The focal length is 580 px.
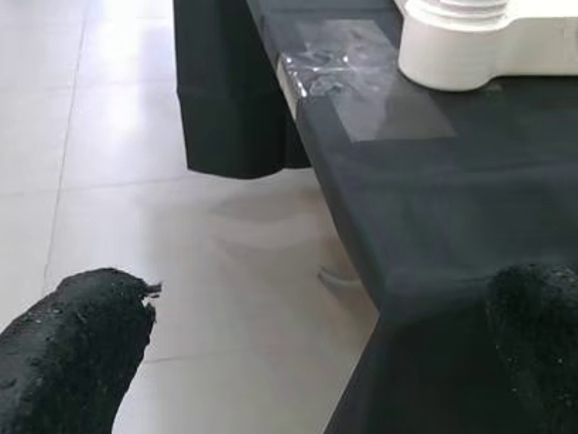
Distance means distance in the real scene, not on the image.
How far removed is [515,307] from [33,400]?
0.244 ft

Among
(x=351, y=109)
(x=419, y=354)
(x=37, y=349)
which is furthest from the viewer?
(x=351, y=109)

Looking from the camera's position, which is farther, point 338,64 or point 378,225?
point 338,64

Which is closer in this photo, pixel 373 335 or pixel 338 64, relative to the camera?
pixel 373 335

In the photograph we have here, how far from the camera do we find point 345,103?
31.0 cm

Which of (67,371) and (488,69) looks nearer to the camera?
(67,371)

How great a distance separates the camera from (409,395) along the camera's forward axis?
0.221 metres

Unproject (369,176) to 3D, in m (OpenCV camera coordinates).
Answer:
(0.036, -0.018, 0.260)

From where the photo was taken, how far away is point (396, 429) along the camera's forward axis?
230 mm

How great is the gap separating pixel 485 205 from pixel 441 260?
1.72 inches

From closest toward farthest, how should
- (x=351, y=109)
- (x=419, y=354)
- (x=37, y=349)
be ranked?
(x=37, y=349) → (x=419, y=354) → (x=351, y=109)

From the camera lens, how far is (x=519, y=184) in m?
0.259

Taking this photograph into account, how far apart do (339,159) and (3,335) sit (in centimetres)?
21.1

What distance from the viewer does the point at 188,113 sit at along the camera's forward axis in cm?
107.0

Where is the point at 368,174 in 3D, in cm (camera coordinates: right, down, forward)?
(3.5, -1.9, 26.1)

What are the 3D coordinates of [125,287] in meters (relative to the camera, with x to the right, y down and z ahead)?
(-0.027, 0.011, 0.092)

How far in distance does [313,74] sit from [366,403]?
7.71 inches

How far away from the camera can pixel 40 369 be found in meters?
0.066

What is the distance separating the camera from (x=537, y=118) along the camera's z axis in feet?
0.990

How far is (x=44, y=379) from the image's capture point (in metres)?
0.065

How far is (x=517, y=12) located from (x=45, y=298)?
11.46 inches

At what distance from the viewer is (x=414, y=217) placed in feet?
0.783
